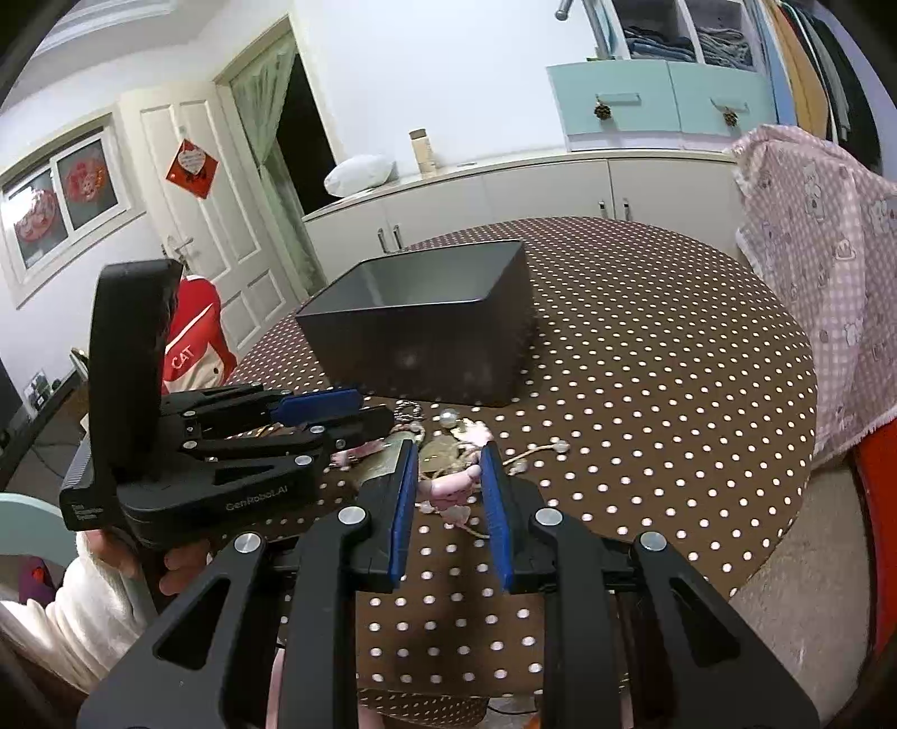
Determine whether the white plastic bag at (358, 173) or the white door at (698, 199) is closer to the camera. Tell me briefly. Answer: The closer one is the white door.
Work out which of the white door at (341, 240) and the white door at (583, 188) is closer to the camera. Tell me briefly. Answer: The white door at (583, 188), by the look of it.
